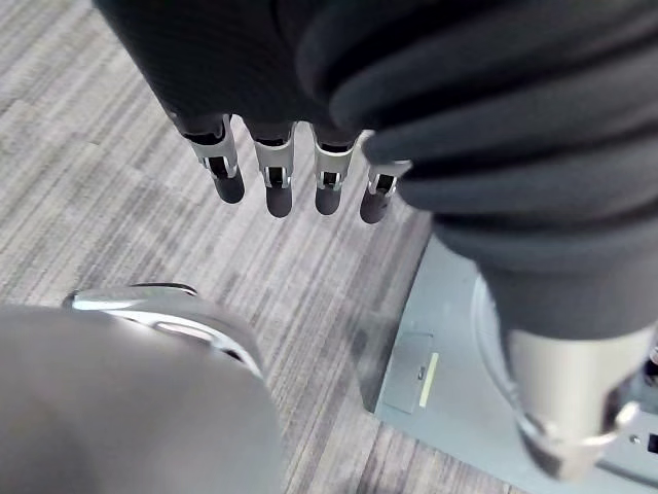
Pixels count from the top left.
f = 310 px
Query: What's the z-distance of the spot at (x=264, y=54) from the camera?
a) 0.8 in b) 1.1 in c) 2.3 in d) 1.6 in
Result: c)
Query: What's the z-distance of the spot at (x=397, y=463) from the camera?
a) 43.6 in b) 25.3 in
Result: b)
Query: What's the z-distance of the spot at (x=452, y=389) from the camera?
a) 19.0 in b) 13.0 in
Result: a)
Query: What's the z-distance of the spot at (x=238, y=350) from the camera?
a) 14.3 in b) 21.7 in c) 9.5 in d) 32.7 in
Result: c)
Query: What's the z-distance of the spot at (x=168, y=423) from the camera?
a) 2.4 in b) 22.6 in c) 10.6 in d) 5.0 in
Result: d)
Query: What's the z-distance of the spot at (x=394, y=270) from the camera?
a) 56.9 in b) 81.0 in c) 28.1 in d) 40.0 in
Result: c)
